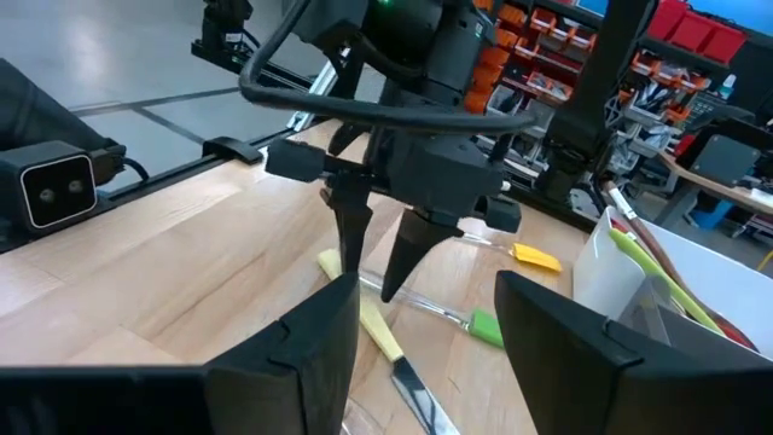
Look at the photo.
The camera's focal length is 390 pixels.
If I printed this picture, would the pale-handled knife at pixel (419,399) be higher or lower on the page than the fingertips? lower
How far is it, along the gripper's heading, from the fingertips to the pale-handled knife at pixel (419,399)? 3.8 in
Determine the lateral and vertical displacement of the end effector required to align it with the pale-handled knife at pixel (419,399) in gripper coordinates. 0.4 in to the right, then 5.5 in down
